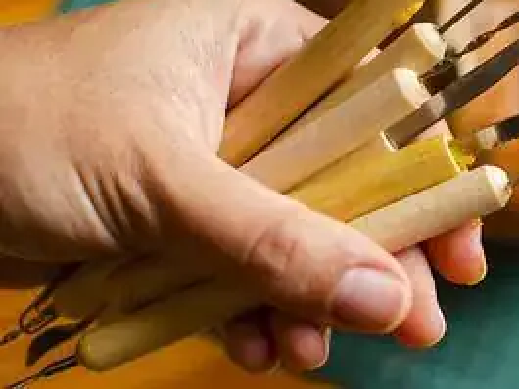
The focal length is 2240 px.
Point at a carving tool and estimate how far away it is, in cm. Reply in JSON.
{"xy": [377, 186], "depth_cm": 54.0}
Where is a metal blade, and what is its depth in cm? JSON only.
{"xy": [480, 77], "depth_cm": 54.2}
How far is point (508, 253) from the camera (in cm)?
74.7
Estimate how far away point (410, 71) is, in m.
0.544
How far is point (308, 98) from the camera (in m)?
0.570
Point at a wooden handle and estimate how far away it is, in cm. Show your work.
Pixel: (235, 300)
Edges: (79, 358), (506, 178)
Apparent size = sqrt((506 - 79)^2 + (358 - 178)^2) = 463 px
Real size: about 11.4 cm
Depth = focal length * real size / apparent size = 2240 * 11.4 / 463 = 55.2 cm
